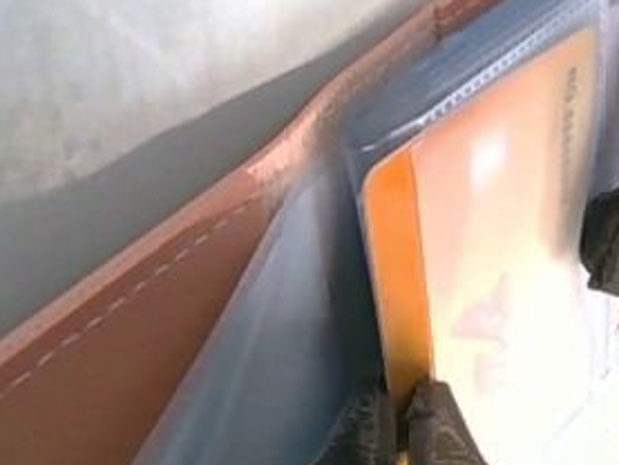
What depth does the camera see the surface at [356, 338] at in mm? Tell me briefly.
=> 139 mm or so.
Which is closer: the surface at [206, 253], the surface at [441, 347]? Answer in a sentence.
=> The nearer one is the surface at [206, 253].
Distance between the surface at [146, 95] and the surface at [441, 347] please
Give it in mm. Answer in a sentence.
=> My estimate is 64 mm.
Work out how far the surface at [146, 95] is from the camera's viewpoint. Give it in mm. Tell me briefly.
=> Somewhere near 106 mm.
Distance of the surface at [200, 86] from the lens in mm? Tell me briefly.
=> Approximately 111 mm.
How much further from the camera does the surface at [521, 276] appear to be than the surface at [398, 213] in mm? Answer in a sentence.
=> It's 31 mm farther away.
